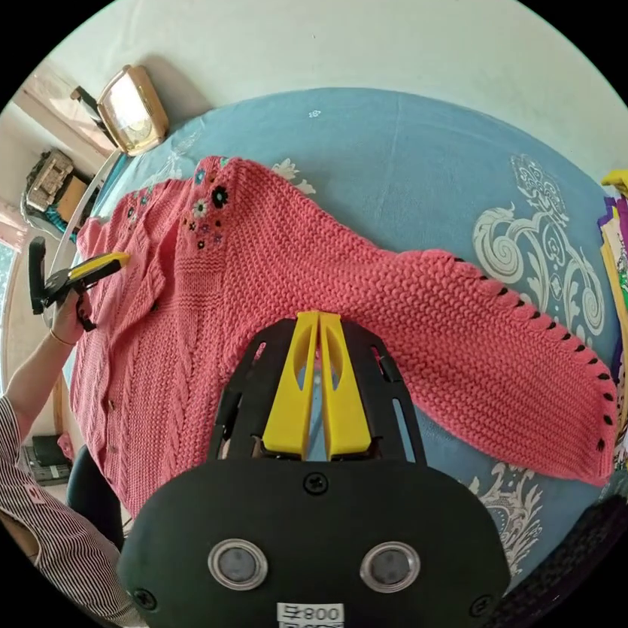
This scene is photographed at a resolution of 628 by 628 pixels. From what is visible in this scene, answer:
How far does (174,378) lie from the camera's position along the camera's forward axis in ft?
0.716

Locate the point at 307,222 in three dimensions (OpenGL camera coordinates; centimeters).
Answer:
(-0.6, 9.5, -20.7)

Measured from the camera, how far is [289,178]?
0.833ft

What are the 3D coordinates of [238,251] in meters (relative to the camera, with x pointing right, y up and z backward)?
(-0.086, 0.071, -0.223)

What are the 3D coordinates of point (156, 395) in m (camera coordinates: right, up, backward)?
(-0.215, -0.109, -0.224)

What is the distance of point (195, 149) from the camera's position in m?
0.359

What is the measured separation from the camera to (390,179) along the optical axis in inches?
8.41

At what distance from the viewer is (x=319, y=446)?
6.97 inches

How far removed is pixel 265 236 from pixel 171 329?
0.171m

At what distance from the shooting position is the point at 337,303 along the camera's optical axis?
6.80 inches

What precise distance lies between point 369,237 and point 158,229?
14.38 inches

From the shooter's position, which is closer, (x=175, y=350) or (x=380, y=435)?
(x=380, y=435)

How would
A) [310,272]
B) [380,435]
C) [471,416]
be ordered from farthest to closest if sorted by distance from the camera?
[310,272], [471,416], [380,435]

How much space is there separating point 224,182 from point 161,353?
0.760 ft

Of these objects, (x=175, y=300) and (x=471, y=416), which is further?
(x=175, y=300)

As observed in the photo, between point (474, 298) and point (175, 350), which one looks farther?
point (175, 350)

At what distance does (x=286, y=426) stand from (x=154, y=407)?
0.278m

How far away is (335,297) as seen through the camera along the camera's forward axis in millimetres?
176

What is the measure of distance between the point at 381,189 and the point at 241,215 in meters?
0.166

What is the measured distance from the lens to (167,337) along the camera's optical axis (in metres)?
0.238

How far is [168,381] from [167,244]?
7.59 inches

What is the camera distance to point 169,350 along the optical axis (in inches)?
9.12

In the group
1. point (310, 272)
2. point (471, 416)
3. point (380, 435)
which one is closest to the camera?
point (380, 435)
